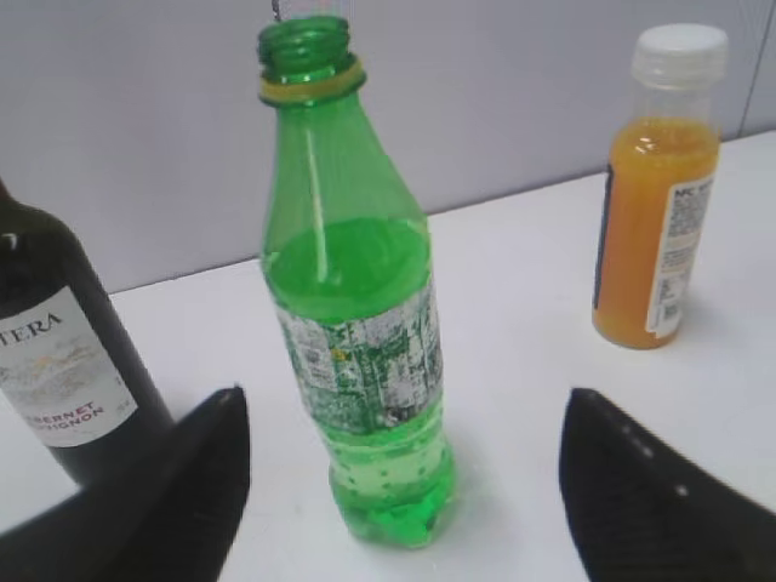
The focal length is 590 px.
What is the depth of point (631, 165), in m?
0.31
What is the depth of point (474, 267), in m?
0.47
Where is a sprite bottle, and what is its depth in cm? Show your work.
Location: (353, 303)
Endpoints: (267, 286), (432, 269)
Size in pixels = √((432 - 267)² + (286 - 269)²) = 166 px
Real size ≈ 6.1 cm
Distance from the camera = focal length × real size / size in pixels = 590 × 6.1 / 166 = 21.7 cm
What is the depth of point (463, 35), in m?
0.45
